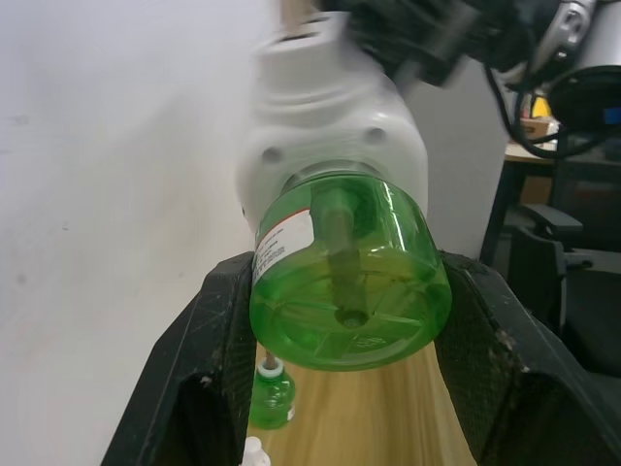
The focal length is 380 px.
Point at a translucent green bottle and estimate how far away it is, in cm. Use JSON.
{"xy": [352, 291], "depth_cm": 7.2}
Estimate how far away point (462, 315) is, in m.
0.073
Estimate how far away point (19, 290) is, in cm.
19.5
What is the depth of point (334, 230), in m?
0.074
